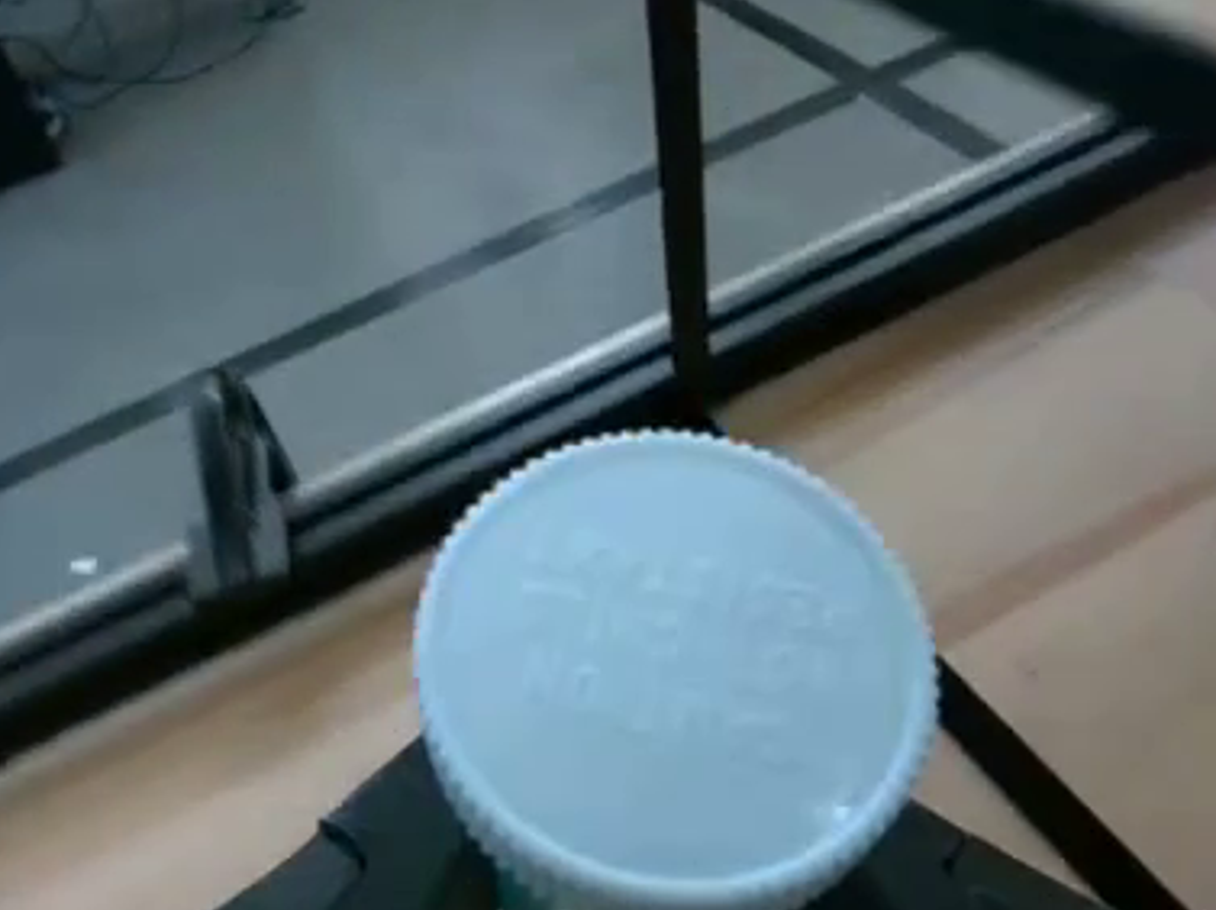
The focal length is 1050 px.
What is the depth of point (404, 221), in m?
1.902
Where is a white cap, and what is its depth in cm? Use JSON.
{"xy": [675, 659], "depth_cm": 6.5}
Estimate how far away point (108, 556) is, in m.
1.517
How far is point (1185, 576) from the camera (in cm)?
23.1
